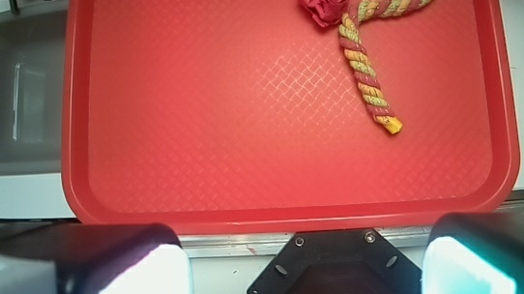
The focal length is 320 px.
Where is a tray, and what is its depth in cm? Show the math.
Position in the image: (193, 105)
Endpoints: (65, 81), (506, 60)
Size in the image = sqrt((506 - 65)^2 + (81 - 60)^2) = 441 px
Real size ≈ 40.5 cm
Distance = focal length * real size / size in the image = 320 * 40.5 / 441 = 29.4 cm
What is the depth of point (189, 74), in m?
0.295
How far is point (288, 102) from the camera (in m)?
0.290
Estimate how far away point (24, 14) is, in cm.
32.9
